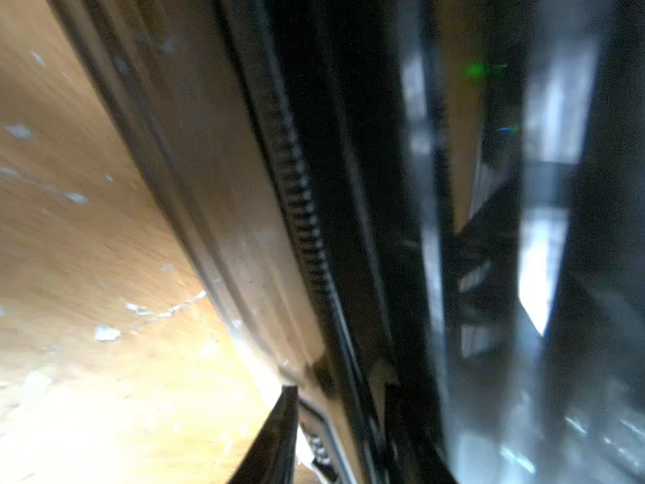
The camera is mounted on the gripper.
In camera coordinates, the spot at x=11, y=178 has a depth of 10 centimetres.
The straight-line distance between the spot at x=56, y=107 and the spot at x=269, y=440 is 13 centimetres.
The camera is separated from the spot at x=94, y=193 by 12 centimetres.
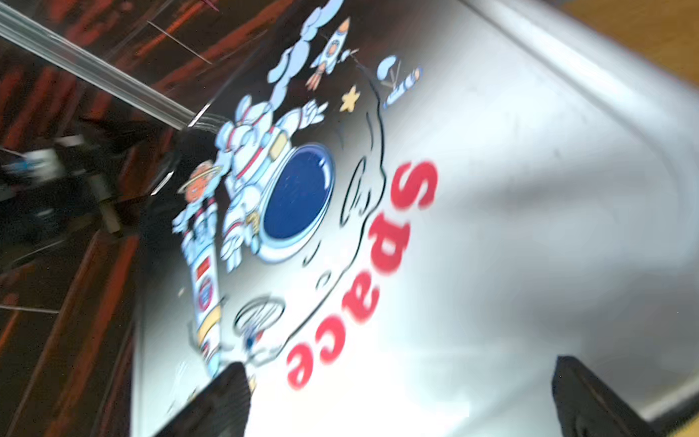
In camera coordinates, the spot at x=8, y=403 has a depth of 63 centimetres.
The straight-line distance between the spot at x=595, y=379 and the spot at x=8, y=403 is 83 centimetres.
The camera is separated from the spot at x=166, y=417 by 25 centimetres.
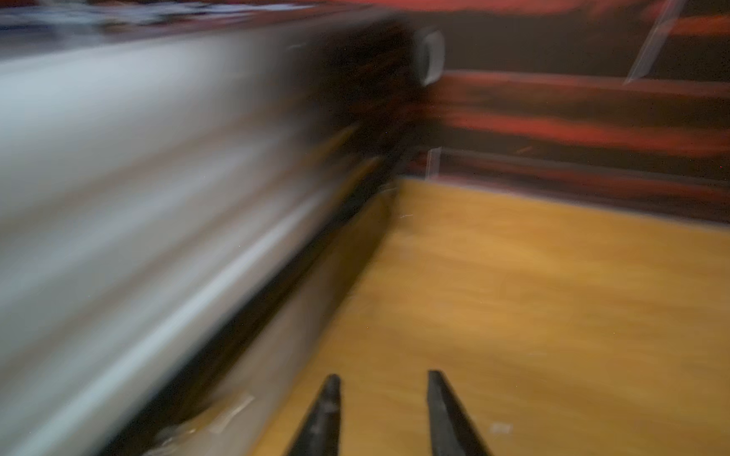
In camera coordinates, the spot at x=488, y=420 has a depth of 22 centimetres.
The straight-line distance between the spot at x=579, y=271 and the spot at x=512, y=92 is 23 centimetres.
The camera is separated from the spot at x=441, y=422 by 7 centimetres.
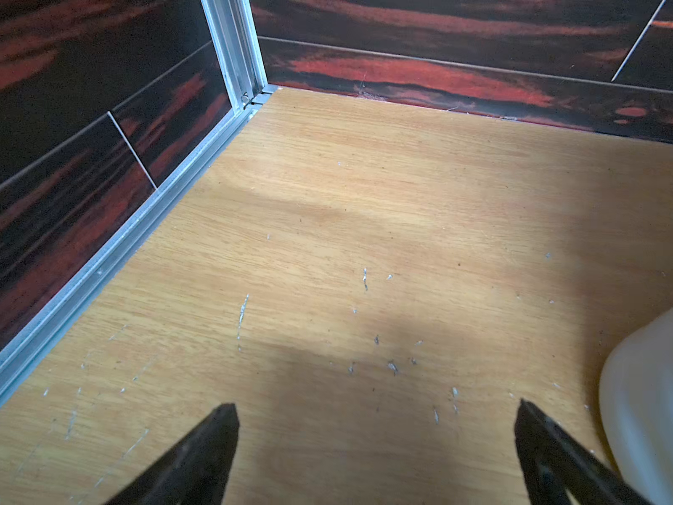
In camera coordinates, the spot at x=413, y=130 has a depth of 32 centimetres.
The straight-line distance between the spot at x=413, y=130 and the spot at x=85, y=90 is 30 centimetres.
The camera is separated from the spot at x=118, y=347 by 19 centimetres.
